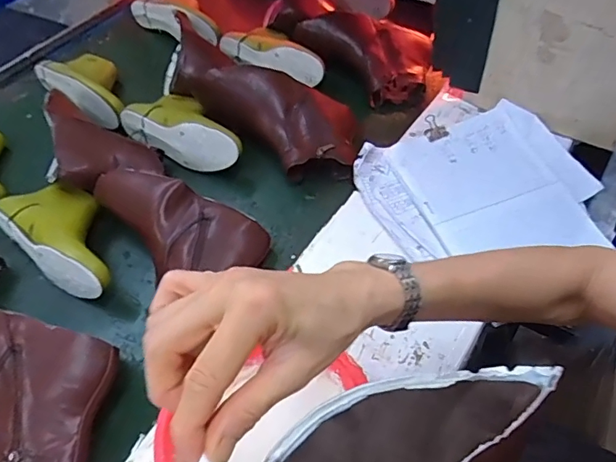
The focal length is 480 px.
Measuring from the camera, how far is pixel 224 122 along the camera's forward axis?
810 mm

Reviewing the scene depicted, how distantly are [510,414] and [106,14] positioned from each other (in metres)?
1.134

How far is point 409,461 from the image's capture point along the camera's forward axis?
0.928 feet

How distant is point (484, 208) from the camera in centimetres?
64.5

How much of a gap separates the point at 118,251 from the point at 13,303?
0.476ft

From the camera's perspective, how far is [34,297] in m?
0.685

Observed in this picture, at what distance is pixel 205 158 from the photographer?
772 millimetres

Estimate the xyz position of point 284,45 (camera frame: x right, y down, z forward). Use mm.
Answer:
(-37, -322, 877)

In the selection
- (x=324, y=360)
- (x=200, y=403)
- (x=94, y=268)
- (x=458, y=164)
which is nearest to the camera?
(x=200, y=403)

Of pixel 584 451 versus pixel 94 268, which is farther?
pixel 94 268

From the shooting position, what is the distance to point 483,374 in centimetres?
32.1

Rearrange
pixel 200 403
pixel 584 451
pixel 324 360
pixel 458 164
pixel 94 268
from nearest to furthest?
pixel 200 403 → pixel 324 360 → pixel 584 451 → pixel 94 268 → pixel 458 164

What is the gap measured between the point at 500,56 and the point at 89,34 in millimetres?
842

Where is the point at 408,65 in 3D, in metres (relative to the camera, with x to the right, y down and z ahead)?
(0.176, -0.283, 0.836)

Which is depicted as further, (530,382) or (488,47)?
(488,47)

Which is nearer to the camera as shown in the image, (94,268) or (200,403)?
(200,403)

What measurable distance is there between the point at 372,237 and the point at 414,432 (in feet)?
1.183

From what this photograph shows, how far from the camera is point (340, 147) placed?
74.3 cm

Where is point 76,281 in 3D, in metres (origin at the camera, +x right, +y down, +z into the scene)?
(-0.286, 0.066, 0.632)

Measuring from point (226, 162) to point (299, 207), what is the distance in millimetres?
134

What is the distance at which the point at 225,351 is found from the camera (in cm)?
24.0

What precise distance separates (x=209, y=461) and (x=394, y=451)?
0.368 feet

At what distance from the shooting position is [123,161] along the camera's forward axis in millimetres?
731
